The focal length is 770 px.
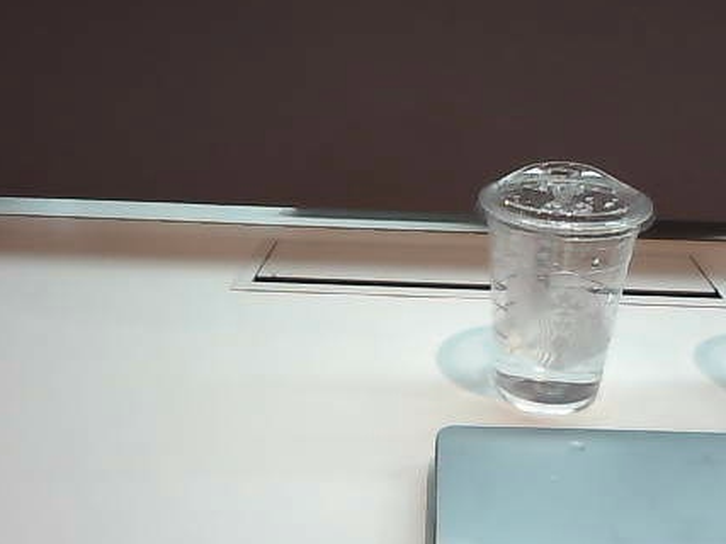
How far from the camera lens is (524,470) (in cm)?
36.2

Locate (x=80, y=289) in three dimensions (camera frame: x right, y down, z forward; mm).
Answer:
(-214, 15, 619)

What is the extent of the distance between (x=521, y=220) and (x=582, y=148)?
320mm

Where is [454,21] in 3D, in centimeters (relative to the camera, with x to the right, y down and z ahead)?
(7.6, -20.6, 64.7)

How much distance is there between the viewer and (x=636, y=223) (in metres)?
0.395

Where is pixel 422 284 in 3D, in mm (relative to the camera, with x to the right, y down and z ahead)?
(48, 10, 622)

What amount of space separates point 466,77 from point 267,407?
0.355 metres

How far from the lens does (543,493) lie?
34.5cm

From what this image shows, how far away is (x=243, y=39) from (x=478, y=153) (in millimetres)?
221

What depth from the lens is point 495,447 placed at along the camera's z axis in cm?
37.9

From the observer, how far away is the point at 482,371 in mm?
490

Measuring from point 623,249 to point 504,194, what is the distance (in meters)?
0.071

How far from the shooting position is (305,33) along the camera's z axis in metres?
0.666

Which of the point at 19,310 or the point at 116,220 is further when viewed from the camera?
the point at 116,220

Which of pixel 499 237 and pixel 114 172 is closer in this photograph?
pixel 499 237

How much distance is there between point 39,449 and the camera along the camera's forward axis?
423mm

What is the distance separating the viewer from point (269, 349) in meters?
0.524

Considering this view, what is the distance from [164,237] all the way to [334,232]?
0.152 meters

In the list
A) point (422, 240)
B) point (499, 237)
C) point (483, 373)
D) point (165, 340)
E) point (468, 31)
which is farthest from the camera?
point (422, 240)

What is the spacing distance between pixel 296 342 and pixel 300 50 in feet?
0.896

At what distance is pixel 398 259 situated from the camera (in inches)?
26.53

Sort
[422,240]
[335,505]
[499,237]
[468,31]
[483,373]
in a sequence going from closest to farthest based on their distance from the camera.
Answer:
[335,505], [499,237], [483,373], [468,31], [422,240]

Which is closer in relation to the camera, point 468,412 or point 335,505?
point 335,505
